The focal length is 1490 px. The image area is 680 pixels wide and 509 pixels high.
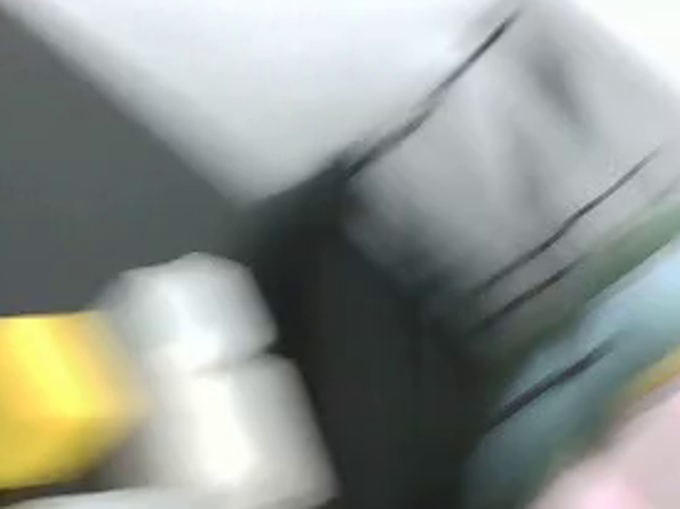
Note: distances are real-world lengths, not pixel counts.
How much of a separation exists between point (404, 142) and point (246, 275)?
124mm

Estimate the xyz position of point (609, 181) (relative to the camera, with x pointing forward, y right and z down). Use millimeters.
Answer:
(752, 129, -34)

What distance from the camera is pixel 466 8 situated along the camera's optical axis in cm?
70.3

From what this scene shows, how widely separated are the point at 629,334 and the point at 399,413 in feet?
0.386

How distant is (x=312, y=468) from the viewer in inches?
21.73

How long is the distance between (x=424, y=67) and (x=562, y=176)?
0.091 m

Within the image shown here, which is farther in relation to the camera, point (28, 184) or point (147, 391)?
point (28, 184)

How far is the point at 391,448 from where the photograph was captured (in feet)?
2.016

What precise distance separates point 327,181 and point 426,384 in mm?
116

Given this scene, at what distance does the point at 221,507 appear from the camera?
1.550 ft

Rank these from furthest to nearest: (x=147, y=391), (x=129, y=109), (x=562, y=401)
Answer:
(x=129, y=109) > (x=562, y=401) > (x=147, y=391)

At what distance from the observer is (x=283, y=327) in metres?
0.640

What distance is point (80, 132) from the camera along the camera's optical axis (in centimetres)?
63.4

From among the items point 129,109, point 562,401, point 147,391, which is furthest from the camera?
point 129,109

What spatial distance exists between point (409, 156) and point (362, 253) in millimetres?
85

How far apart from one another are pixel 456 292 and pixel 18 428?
0.397 meters

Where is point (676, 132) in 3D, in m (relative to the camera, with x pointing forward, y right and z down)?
(0.743, 0.157, -0.057)

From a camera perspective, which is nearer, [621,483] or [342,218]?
[621,483]

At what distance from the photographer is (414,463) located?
622mm

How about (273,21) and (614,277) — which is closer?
(614,277)

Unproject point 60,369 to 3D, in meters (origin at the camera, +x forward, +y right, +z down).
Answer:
(0.427, -0.081, 0.033)

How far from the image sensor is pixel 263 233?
695mm

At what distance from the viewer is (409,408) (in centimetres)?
65.2
